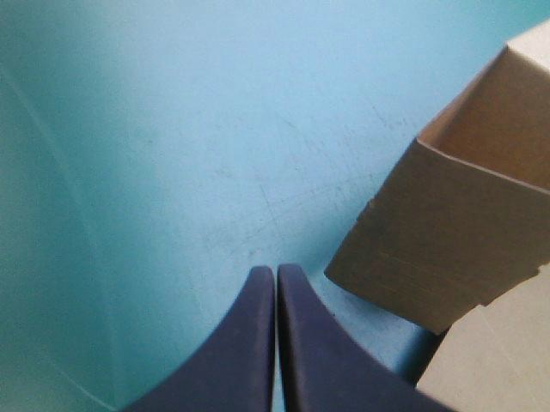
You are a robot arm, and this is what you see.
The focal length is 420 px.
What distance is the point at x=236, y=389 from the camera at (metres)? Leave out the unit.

0.063

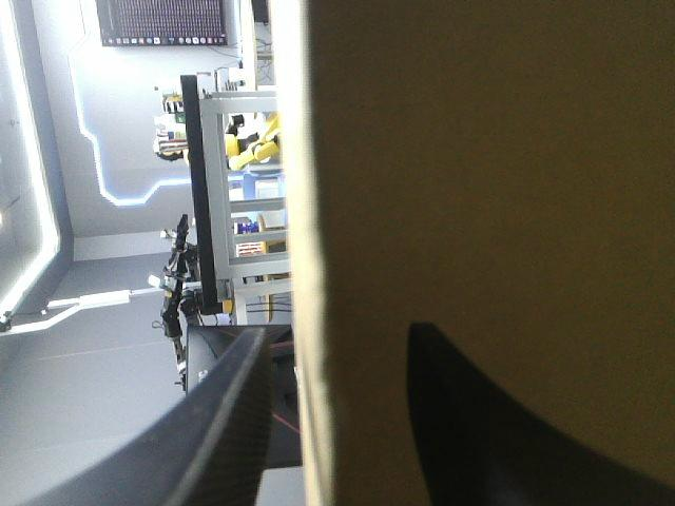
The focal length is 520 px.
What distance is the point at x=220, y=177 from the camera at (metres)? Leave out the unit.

1.827

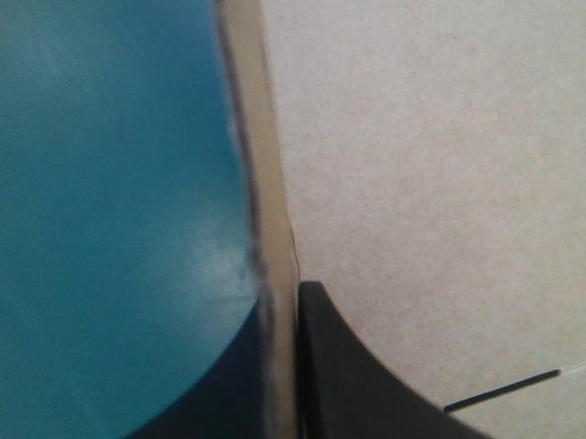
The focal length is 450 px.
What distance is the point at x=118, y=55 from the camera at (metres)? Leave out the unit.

0.225

